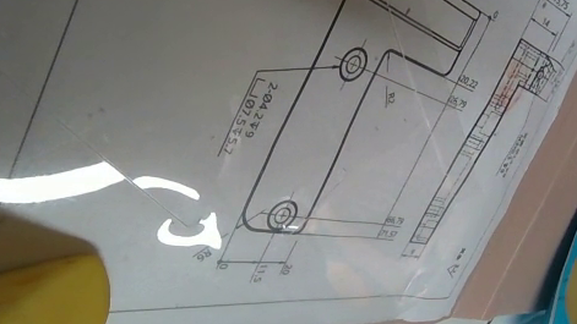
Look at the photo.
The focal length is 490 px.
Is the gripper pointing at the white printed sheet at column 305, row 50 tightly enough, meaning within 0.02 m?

no

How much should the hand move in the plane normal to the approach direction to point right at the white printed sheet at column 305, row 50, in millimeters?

left by 6 mm, up by 37 mm

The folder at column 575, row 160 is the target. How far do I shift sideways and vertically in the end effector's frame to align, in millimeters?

right by 108 mm, down by 46 mm

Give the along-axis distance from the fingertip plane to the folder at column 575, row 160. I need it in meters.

about 0.111 m

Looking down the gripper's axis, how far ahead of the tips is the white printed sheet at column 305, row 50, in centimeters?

about 2.5 cm

